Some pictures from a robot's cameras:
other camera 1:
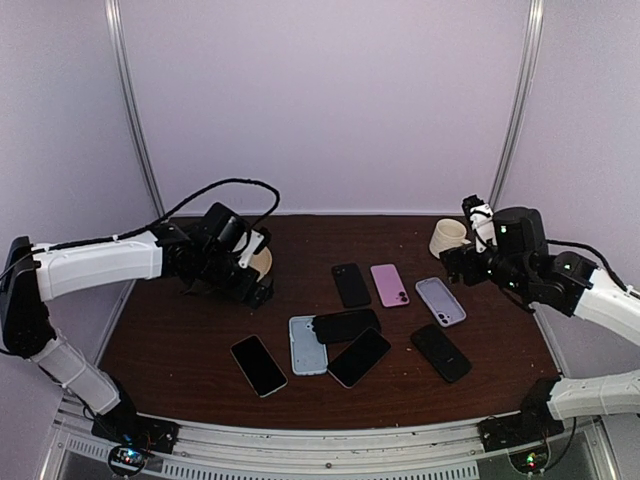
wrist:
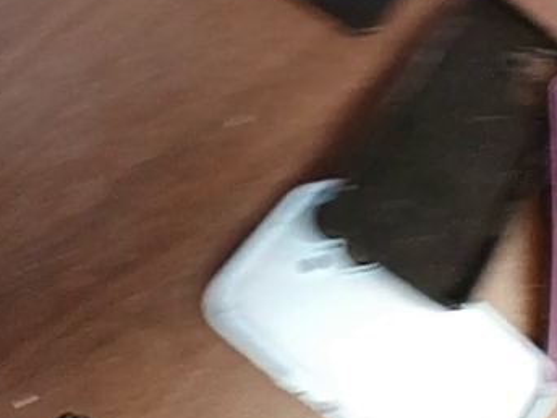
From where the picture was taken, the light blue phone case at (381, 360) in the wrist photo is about 223 millimetres away.
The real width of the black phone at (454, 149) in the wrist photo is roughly 86 millimetres.
